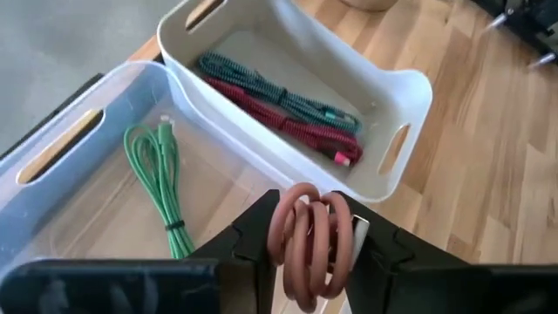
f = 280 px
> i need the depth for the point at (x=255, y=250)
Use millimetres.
63
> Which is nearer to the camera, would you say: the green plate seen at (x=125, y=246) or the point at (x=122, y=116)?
Not found
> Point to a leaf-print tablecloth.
Can't see any leaf-print tablecloth
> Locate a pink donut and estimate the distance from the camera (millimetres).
Pink donut not visible
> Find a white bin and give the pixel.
(x=383, y=87)
